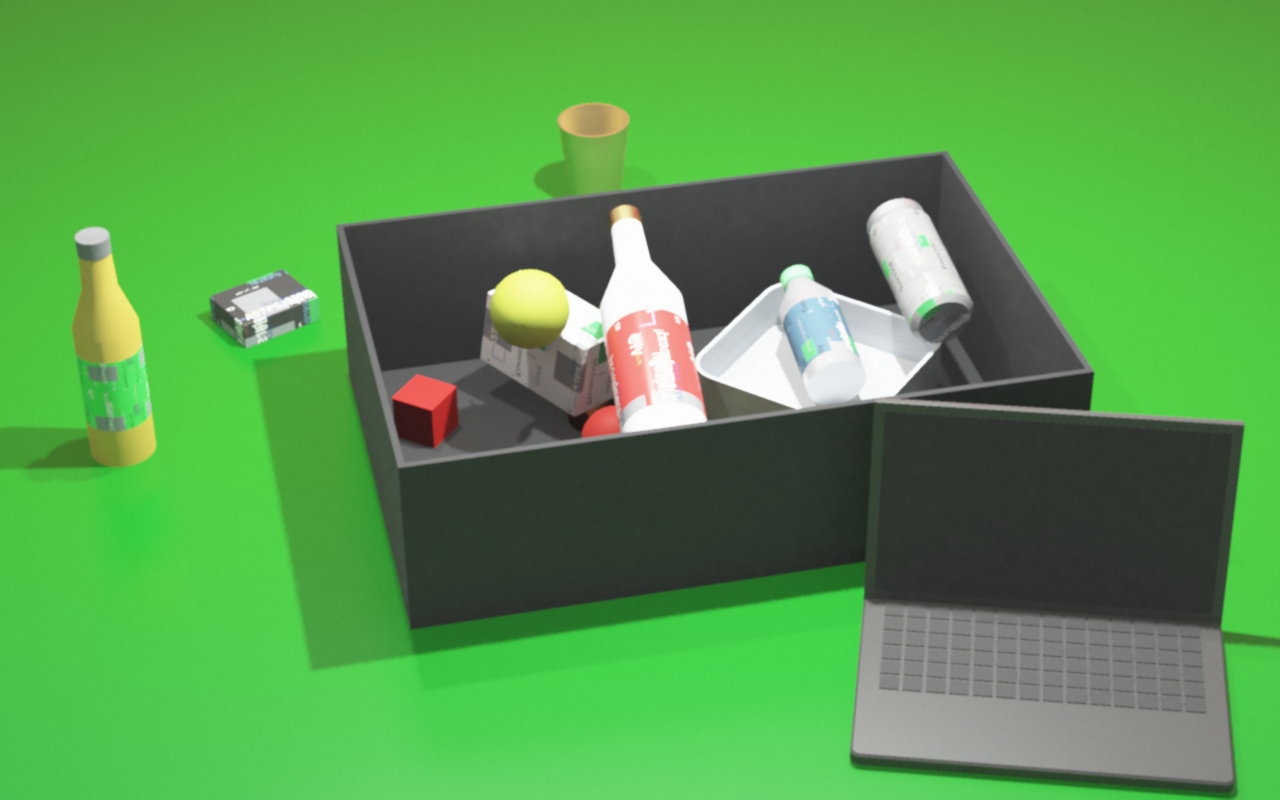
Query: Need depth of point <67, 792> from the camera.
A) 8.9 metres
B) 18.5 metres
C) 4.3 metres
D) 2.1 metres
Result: D) 2.1 metres
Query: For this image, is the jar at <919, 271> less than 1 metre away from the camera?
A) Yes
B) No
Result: B) No
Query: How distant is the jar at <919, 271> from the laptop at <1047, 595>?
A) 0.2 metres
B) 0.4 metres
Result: B) 0.4 metres
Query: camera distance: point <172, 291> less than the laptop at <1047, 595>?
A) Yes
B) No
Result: B) No
